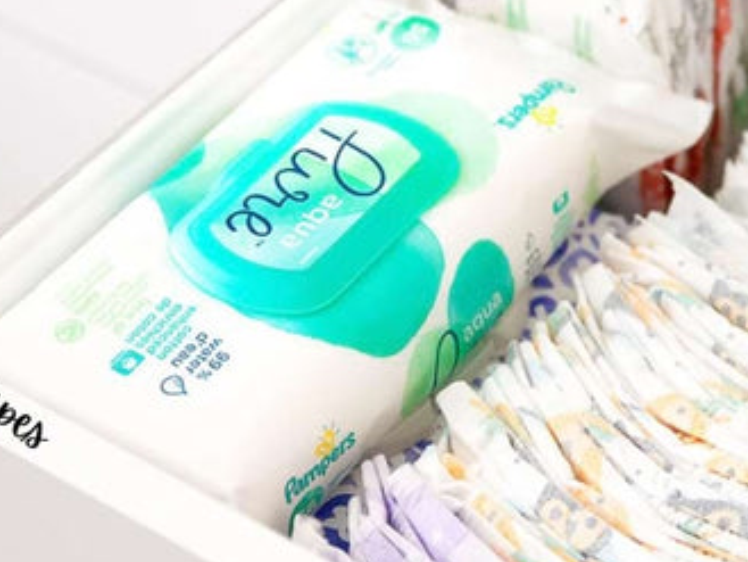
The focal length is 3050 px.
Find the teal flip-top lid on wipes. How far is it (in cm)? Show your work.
Position in the image: (312, 208)
Endpoints: (189, 278), (439, 135)
Span in pixels = sqrt((439 - 189)^2 + (278 - 135)^2) = 288 px
True span: about 9.6 cm
Distance = focal length * true span / span in pixels = 3050 * 9.6 / 288 = 101.7 cm
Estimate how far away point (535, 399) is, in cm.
100.8
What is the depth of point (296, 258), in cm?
100.1
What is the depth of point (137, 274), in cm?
100.5
